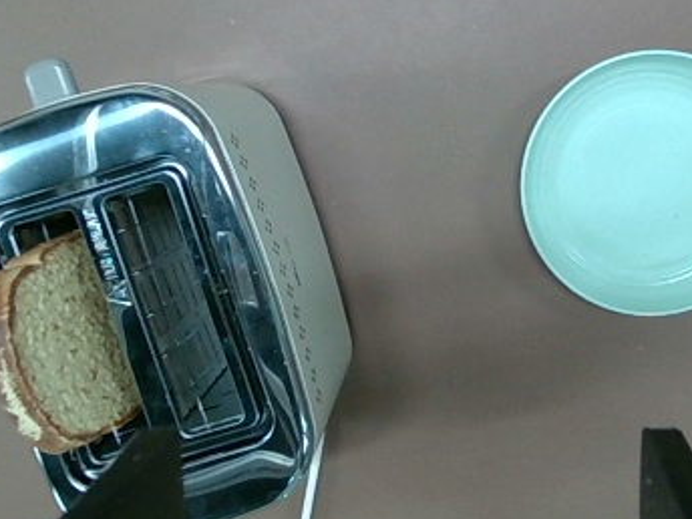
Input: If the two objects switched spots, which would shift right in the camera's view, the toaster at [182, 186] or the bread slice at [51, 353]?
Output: the bread slice
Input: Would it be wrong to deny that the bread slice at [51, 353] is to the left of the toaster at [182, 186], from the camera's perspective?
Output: yes
